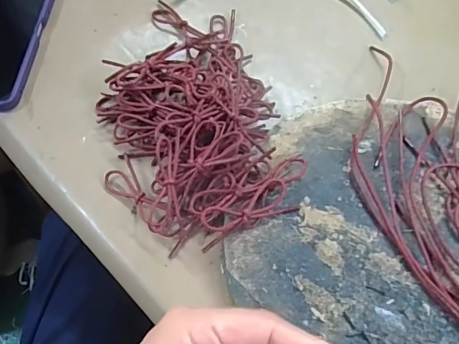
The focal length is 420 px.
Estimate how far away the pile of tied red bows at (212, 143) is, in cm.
35.4
